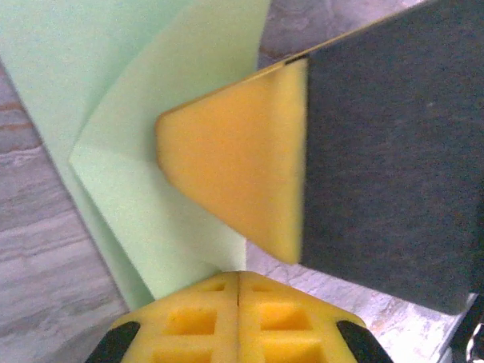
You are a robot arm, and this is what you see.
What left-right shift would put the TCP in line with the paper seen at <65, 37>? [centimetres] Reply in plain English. Centering the tool tip on the paper seen at <65, 37> calls for a sideways translation of 3.7 cm to the left.
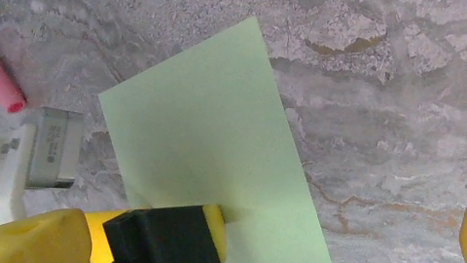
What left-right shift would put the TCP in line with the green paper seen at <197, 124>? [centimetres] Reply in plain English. Centering the tool tip on the green paper seen at <197, 124> calls for a sideways translation of 4.8 cm to the left.
